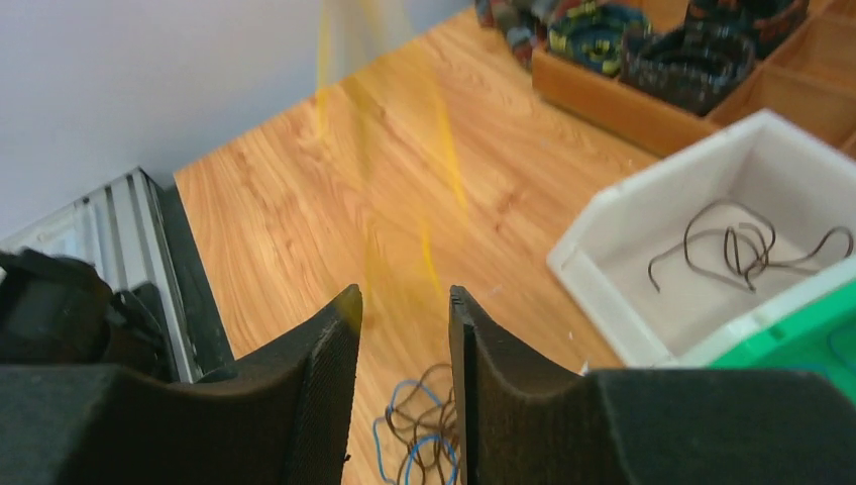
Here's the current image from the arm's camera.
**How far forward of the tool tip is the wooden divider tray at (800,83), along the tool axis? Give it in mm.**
242

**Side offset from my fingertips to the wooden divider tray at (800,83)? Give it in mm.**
311 to the right

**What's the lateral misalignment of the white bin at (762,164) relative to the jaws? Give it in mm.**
252 to the right

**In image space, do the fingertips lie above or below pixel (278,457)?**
above

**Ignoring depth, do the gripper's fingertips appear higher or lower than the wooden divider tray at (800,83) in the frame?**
lower

